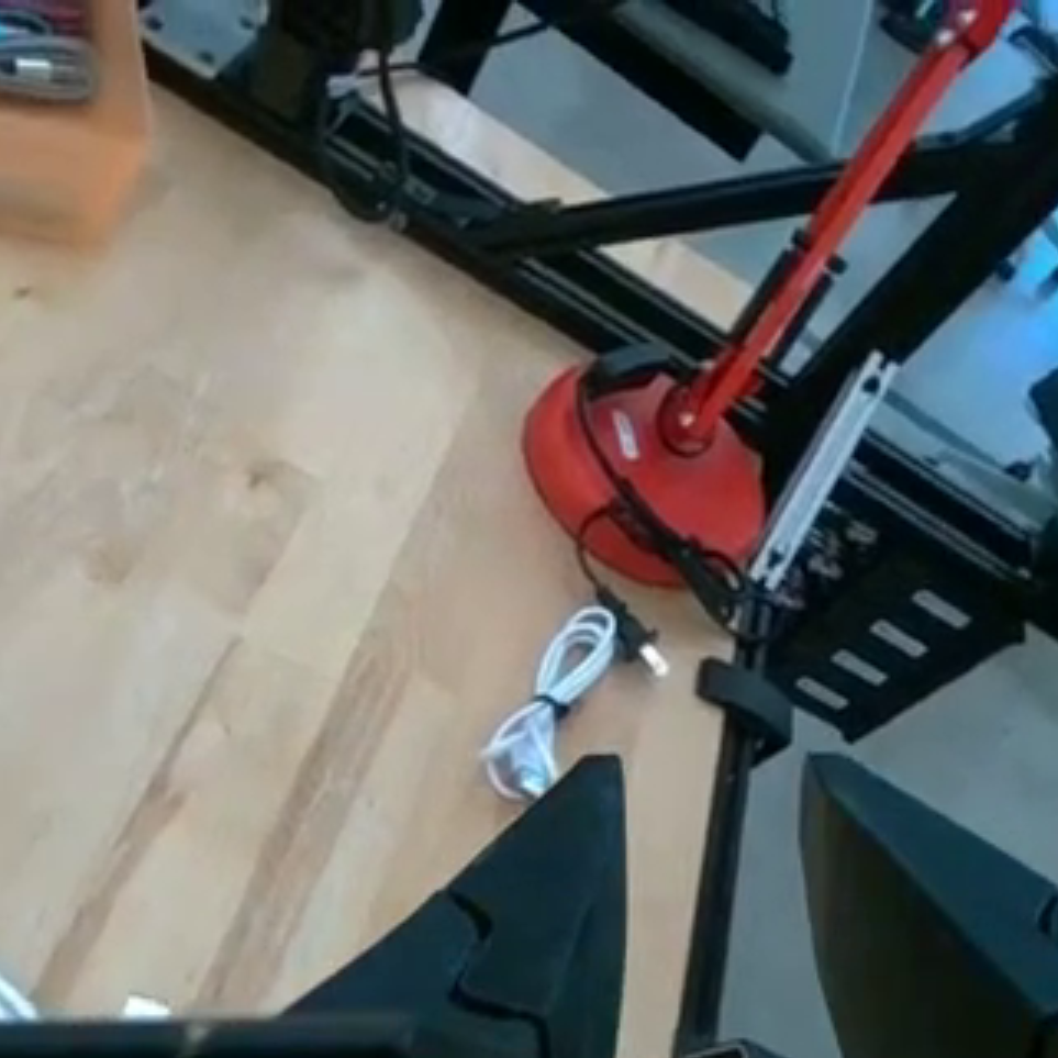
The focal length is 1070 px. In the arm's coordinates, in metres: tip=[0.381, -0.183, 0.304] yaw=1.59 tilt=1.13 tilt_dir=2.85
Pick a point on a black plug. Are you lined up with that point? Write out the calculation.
Black plug: at (644, 650)
Where the gripper would land if lowered straight down: below the image
Error right in the image ≈ 0.185 m
Error up in the image ≈ 0.267 m
Image right, in the arm's axes = (cos(yaw), sin(yaw)) = (cos(1.59), sin(1.59)) = (-0.019, 1.000)
Image up, in the arm's axes = (-sin(yaw), cos(yaw)) = (-1.000, -0.019)
Move = error right × image right + error up × image up = 0.185 × (-0.019, 1.000) + 0.267 × (-1.000, -0.019) = (-0.271, 0.180) m
New position = tip + move = (0.381, -0.183) + (-0.271, 0.180) = (0.110, -0.003) m
Length of the move = √((-0.271)² + 0.180²) = 0.325 m
Lined up (within 0.02 m)? 0.325 ≥ 0.02, so no
